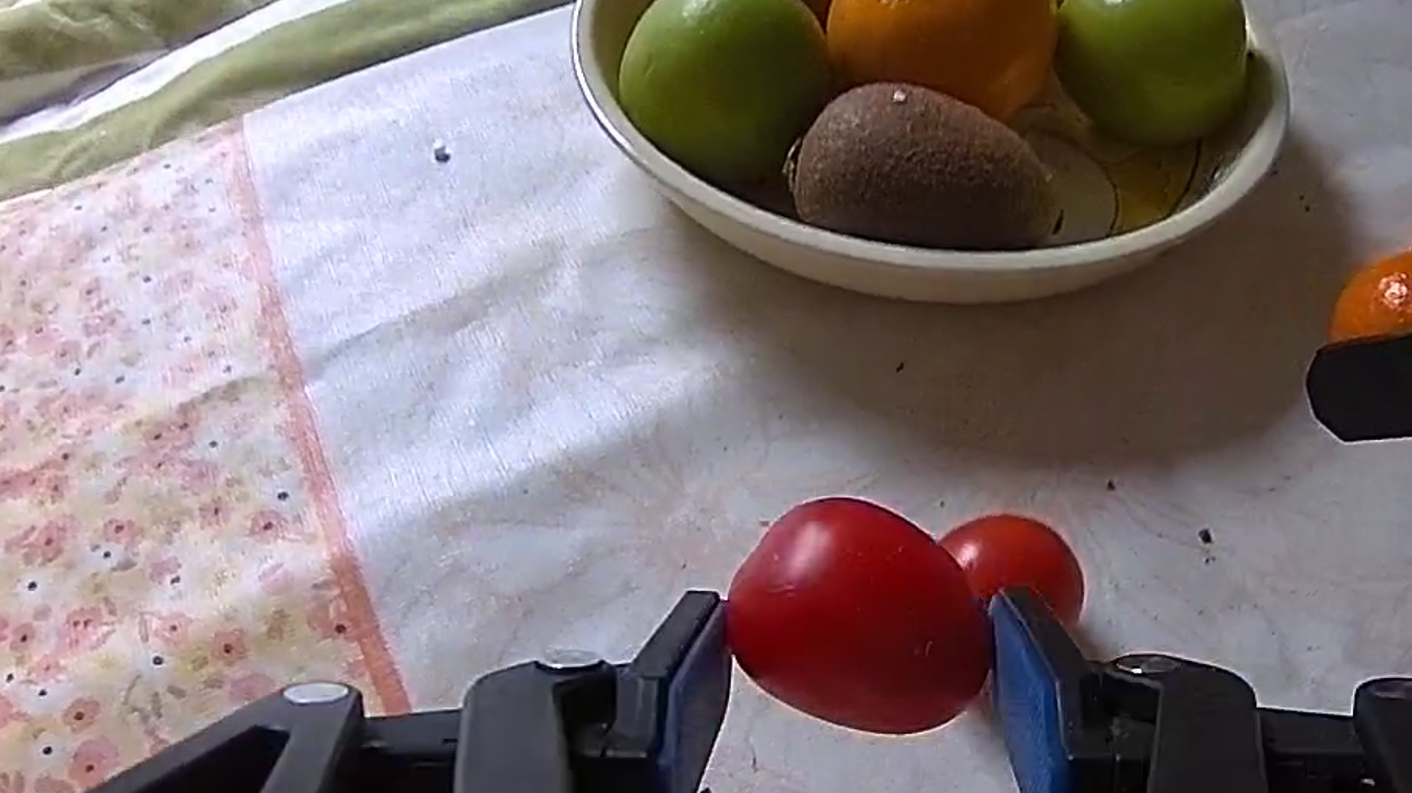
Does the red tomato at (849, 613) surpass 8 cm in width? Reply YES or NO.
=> NO
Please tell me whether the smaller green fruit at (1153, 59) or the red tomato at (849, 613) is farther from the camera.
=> the smaller green fruit
